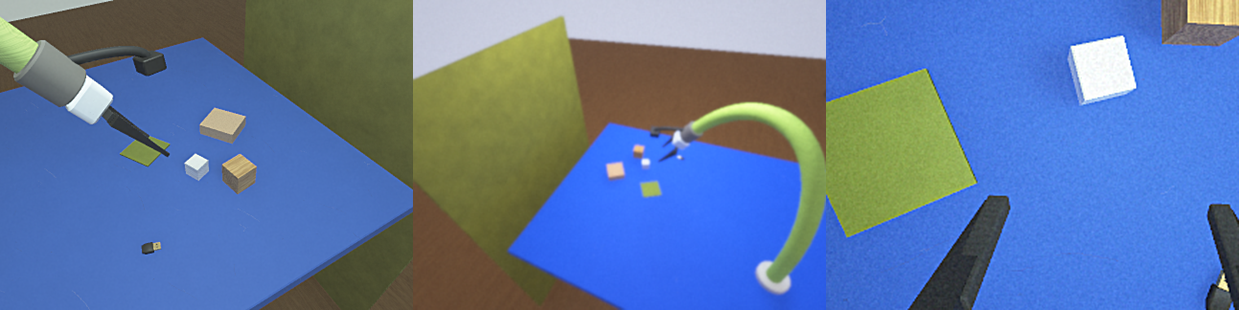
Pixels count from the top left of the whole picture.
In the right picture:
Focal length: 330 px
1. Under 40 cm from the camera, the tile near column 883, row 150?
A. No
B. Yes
B.
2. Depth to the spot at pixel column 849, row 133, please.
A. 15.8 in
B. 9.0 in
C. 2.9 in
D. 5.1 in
B.
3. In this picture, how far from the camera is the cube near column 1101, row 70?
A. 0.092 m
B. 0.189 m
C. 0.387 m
B.
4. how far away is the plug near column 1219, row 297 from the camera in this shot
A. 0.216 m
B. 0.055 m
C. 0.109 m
A.
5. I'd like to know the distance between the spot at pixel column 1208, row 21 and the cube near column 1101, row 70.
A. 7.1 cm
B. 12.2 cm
A.
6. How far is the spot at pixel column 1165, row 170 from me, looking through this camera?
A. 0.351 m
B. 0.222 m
B.
